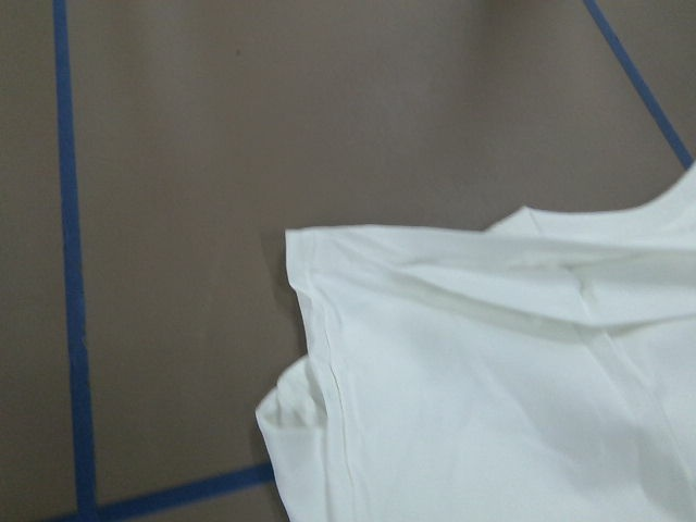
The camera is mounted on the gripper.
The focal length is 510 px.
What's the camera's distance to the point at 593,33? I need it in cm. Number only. 38.4
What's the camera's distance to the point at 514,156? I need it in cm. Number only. 33.7
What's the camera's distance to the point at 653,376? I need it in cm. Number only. 27.9
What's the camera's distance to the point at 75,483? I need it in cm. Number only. 25.0
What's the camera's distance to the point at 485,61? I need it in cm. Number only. 36.9
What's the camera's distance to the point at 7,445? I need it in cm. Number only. 25.5
